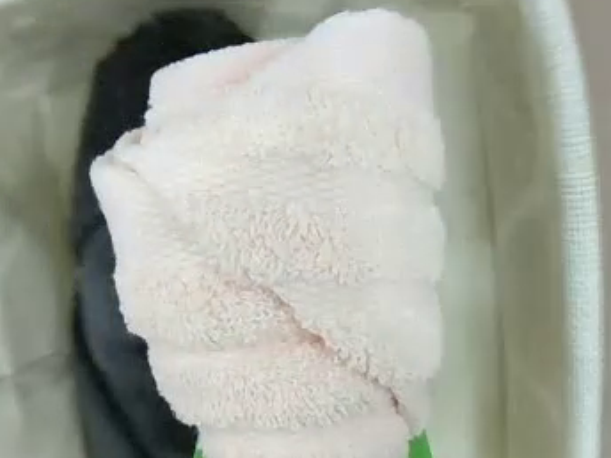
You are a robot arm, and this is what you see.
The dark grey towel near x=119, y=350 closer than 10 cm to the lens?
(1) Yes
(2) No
2
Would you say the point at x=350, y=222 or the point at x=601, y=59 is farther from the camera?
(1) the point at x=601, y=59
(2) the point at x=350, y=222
1
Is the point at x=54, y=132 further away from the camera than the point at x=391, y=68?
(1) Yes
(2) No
1
